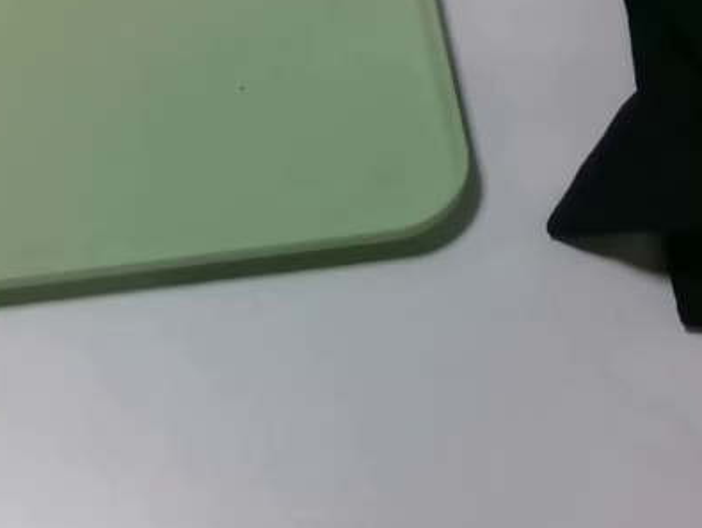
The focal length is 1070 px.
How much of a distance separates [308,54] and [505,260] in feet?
0.41

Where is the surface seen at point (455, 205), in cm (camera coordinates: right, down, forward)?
(4.0, -2.2, 41.2)

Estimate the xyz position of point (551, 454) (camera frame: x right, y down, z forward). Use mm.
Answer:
(67, 64, 368)

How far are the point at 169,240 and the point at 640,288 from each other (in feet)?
0.57

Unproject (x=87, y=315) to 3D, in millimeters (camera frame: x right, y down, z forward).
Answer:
(-98, 19, 399)

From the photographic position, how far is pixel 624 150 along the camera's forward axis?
0.40m

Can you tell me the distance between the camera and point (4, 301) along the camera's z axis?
403 mm

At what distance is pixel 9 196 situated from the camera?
42.3cm

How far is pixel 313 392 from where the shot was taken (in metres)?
0.38

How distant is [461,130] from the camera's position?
16.62 inches

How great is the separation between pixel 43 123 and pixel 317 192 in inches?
4.70

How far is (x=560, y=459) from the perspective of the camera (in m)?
0.37

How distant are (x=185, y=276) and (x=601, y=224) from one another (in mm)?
153

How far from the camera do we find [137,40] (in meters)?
0.46

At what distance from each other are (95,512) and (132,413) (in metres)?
0.04

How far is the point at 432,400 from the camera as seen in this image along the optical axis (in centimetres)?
37.8

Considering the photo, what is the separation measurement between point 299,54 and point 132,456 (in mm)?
182

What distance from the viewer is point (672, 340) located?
38.6 centimetres
